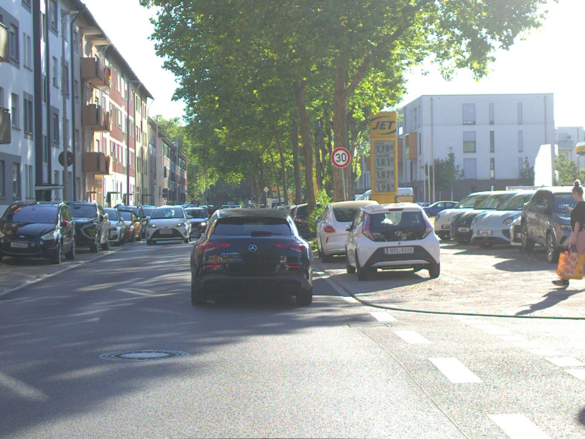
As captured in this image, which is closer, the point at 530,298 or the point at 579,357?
the point at 579,357

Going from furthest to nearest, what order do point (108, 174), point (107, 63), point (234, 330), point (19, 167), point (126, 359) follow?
point (108, 174) > point (107, 63) > point (19, 167) > point (234, 330) > point (126, 359)

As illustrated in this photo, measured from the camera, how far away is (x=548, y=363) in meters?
11.2

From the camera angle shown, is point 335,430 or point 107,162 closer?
point 335,430

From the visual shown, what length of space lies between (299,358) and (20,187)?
39550mm

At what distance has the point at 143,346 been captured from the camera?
1261cm

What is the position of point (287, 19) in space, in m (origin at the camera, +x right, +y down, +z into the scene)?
(-0.13, -5.37, 33.83)

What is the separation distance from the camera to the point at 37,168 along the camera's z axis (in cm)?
5400

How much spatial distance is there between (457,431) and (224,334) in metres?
6.22

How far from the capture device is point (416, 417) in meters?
8.72

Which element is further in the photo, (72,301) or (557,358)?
(72,301)

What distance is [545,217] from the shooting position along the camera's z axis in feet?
95.6

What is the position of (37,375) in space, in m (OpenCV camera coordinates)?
(-2.18, 1.32, 10.66)

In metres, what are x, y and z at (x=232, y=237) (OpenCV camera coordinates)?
(-0.85, 0.25, 17.57)

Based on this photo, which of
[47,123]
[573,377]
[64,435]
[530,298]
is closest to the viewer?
[64,435]

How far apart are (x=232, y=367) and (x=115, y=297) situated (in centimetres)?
1000

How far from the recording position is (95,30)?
2877 inches

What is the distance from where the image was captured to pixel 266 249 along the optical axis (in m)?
17.3

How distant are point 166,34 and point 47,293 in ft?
92.6

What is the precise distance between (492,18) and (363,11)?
13.6ft

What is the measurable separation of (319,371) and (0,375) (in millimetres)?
2747

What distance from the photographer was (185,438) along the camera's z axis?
25.9 feet

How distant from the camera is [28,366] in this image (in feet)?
36.7
